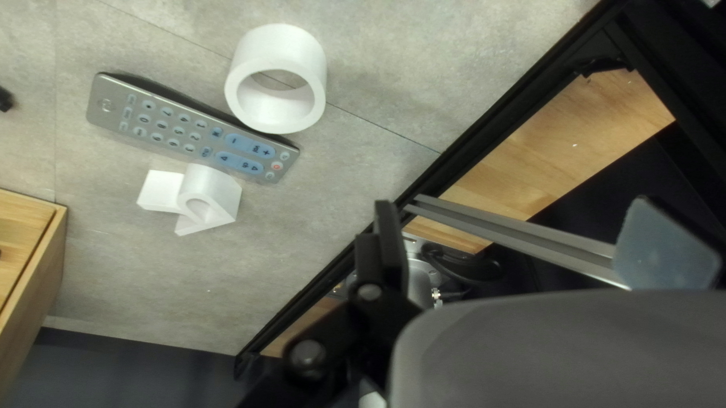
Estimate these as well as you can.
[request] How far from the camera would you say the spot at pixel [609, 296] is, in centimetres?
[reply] 8.6 centimetres
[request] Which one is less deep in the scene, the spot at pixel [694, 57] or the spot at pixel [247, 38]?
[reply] the spot at pixel [694, 57]
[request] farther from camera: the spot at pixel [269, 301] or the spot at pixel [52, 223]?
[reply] the spot at pixel [269, 301]
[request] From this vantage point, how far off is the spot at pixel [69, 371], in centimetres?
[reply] 74.2 centimetres
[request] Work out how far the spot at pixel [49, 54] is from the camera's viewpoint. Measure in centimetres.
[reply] 28.5 centimetres
